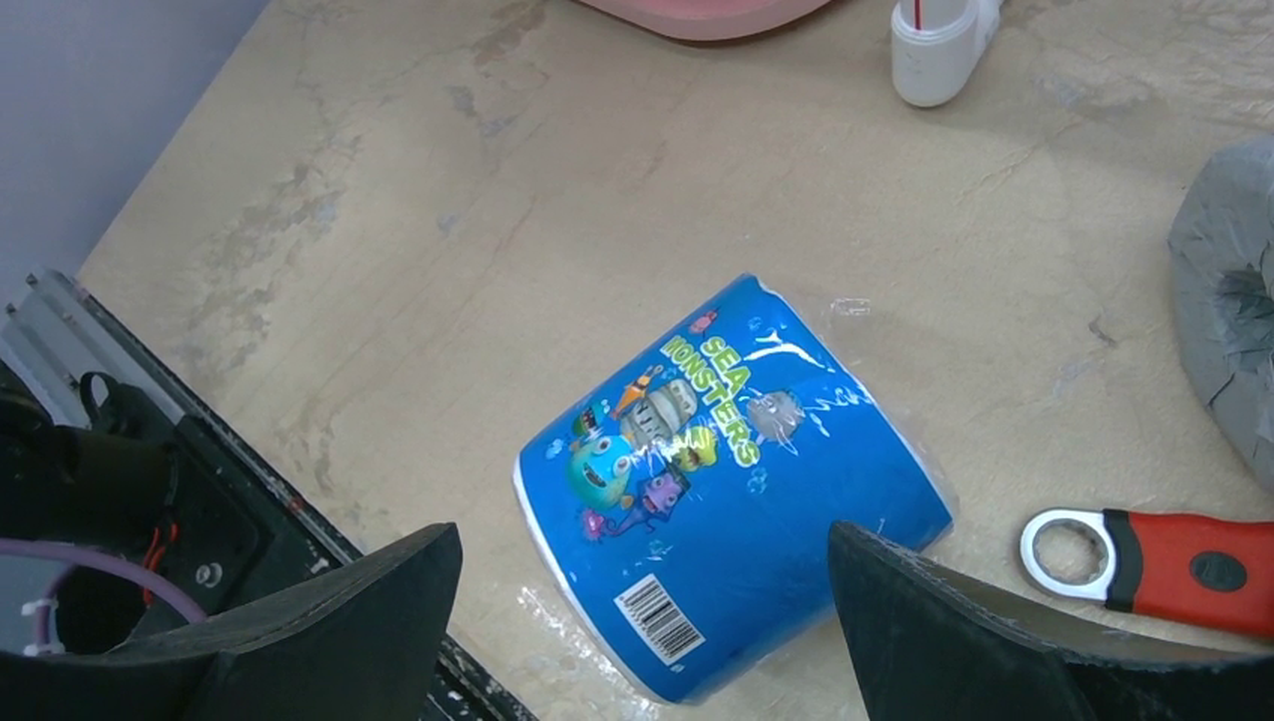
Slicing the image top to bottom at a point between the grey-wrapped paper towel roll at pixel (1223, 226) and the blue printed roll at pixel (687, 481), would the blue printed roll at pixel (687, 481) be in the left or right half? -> left
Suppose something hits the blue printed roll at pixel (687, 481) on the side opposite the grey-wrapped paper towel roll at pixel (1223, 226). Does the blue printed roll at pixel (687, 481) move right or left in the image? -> right
